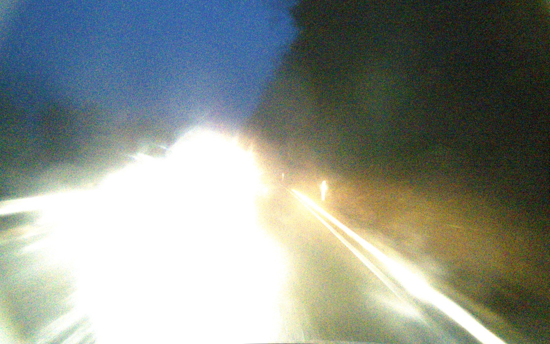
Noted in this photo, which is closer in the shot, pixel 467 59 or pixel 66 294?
pixel 66 294

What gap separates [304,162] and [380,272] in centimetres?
4828

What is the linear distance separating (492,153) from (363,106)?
63.1 feet

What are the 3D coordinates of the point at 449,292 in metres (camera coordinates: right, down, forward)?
(2.06, 1.42, 5.59)

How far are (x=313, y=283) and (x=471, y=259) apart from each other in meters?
2.74

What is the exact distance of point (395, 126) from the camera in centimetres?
2354

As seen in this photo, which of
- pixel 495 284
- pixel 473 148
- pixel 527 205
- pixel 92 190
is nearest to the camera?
pixel 495 284

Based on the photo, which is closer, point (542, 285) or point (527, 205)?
point (542, 285)

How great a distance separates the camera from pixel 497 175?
1050 centimetres

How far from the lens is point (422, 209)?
11802 mm

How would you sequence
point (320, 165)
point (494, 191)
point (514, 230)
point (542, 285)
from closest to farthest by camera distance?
1. point (542, 285)
2. point (514, 230)
3. point (494, 191)
4. point (320, 165)

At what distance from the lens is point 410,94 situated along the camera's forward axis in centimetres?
1871

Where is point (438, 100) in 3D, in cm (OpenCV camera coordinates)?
(588, -241, 1708)

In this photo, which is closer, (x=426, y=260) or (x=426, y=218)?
(x=426, y=260)

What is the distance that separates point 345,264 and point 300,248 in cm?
162

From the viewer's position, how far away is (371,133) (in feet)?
97.6

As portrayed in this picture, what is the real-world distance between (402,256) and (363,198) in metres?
13.2

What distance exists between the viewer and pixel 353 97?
117 feet

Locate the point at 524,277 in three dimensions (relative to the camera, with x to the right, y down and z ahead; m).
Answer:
(3.21, 1.36, 6.07)

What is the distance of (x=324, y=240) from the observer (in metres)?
10.4

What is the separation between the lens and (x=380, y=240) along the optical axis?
30.7 ft

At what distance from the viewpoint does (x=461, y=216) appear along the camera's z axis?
9584mm

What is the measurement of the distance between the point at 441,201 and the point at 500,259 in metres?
4.70
